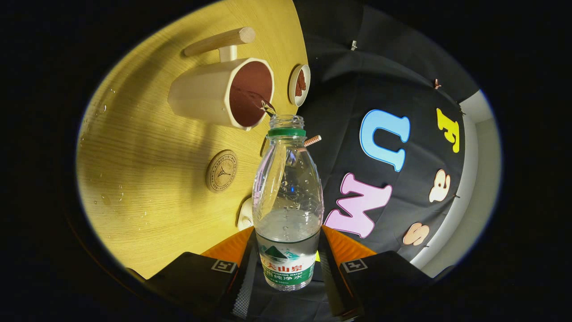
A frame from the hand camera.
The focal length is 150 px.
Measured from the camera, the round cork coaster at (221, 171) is 24.7 centimetres away.
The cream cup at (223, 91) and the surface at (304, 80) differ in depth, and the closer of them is the cream cup at (223, 91).
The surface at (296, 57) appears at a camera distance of 41.1 centimetres.
